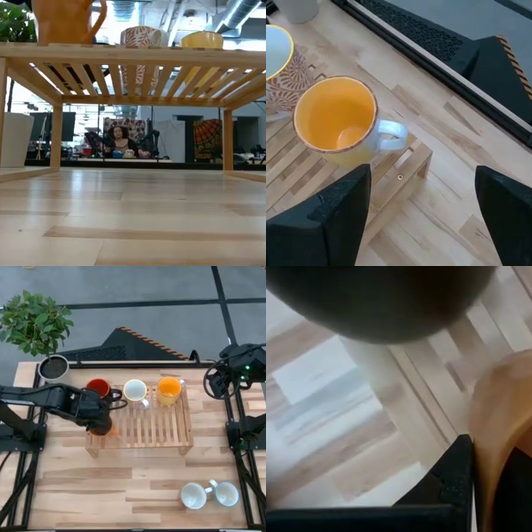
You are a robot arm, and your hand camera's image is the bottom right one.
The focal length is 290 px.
(1) What's the distance from my viewpoint to point (490, 325), in mm?
Solution: Roughly 291 mm from the viewpoint.
(2) What's the distance from my viewpoint to point (309, 449), in mm?
Solution: Roughly 361 mm from the viewpoint.
(3) What's the distance from my viewpoint to point (270, 491), in mm?
Solution: Roughly 370 mm from the viewpoint.
(4) What's the distance from my viewpoint to point (356, 386), in mm?
Solution: Roughly 346 mm from the viewpoint.
(5) What's the distance from my viewpoint to point (455, 366), in mm?
Solution: Roughly 307 mm from the viewpoint.
(6) What's the distance from my viewpoint to point (374, 444), in mm?
Solution: Roughly 352 mm from the viewpoint.
